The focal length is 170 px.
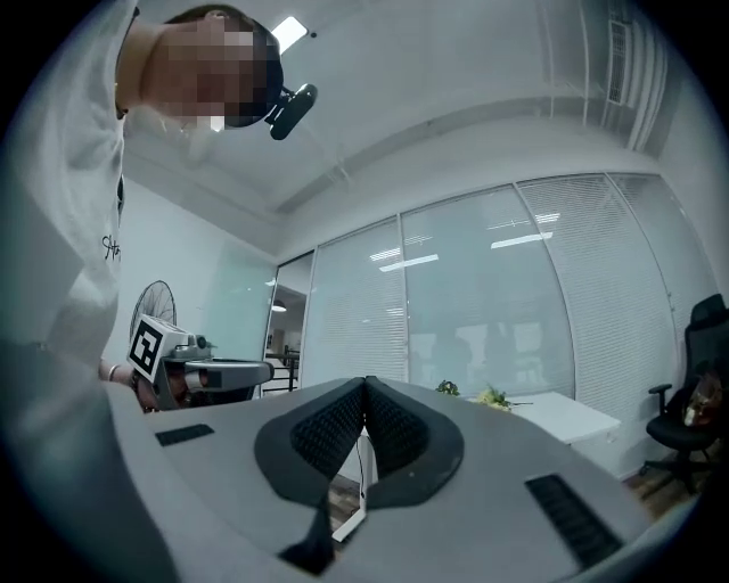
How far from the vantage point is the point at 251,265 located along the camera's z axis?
216.8cm

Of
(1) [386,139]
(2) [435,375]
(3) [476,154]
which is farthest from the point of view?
(1) [386,139]

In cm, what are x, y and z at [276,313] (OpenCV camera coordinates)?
(-133.2, 33.1, 235.7)

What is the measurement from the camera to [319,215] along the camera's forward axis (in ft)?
7.472

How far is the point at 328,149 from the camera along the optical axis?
5.890 feet

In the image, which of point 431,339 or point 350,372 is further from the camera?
point 350,372

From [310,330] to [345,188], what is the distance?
1.925 m

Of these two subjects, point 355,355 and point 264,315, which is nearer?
point 355,355

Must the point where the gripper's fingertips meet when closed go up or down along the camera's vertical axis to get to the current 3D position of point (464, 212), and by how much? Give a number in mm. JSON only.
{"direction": "up", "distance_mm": 704}

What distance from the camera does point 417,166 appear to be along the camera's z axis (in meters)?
1.627

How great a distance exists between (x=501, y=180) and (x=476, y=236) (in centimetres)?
62.8

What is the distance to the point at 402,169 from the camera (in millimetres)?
1728

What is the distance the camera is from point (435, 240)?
4.265ft

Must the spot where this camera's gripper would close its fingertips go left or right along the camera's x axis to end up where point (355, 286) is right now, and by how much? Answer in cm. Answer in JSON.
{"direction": "left", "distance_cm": 9.0}

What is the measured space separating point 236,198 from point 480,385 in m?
3.579

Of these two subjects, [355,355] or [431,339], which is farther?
[355,355]

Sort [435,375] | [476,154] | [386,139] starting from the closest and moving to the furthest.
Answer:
[435,375], [476,154], [386,139]

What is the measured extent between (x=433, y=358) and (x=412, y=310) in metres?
0.367

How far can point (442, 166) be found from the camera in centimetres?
145.2

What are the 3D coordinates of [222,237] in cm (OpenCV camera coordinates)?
(-191.4, -71.9, 184.0)

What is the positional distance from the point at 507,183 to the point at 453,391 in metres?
1.618

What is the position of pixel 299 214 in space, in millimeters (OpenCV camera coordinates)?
(-1140, -1299, 2657)

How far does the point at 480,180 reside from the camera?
1.200m

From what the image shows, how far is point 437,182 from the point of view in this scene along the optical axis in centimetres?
142.4

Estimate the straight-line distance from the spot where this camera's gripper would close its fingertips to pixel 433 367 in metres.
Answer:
1.131

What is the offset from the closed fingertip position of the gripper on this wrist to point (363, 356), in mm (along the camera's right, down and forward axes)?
(-13, 469, 1206)

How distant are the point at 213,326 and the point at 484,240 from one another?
9.388ft
